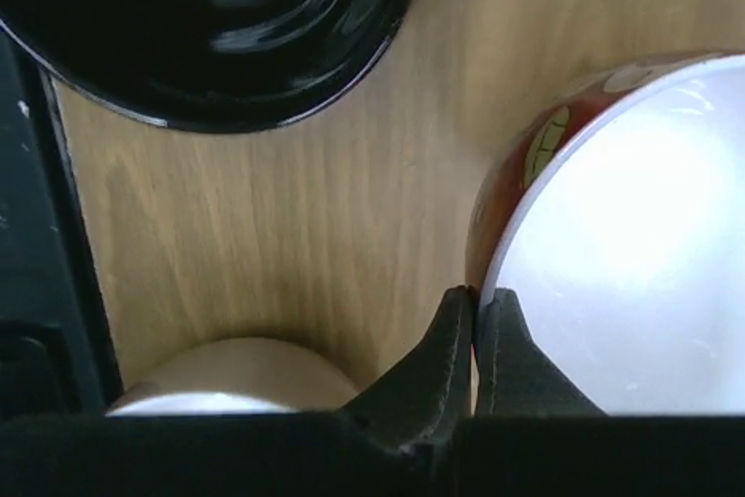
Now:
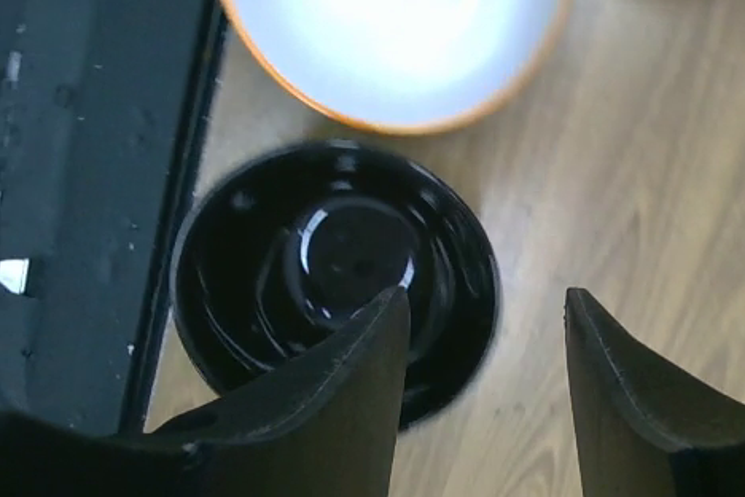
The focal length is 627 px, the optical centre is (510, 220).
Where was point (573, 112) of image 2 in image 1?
out of view
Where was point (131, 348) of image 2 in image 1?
[23, 106]
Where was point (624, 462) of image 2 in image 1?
on the gripper
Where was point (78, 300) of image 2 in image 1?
out of view
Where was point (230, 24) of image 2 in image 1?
out of view
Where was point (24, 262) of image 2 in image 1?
out of view
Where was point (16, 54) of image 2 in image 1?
out of view
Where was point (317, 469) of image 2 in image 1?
on the gripper
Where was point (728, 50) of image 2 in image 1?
out of view
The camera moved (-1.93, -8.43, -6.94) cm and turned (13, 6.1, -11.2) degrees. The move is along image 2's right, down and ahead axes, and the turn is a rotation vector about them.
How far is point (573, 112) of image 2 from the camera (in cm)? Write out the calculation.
Match in image 1: out of view, so can't triangulate
Depth ~ 26.6 cm
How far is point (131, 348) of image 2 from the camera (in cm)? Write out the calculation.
Match in image 1: (23, 106)
Lens distortion: too large to triangulate
Depth ~ 27.6 cm
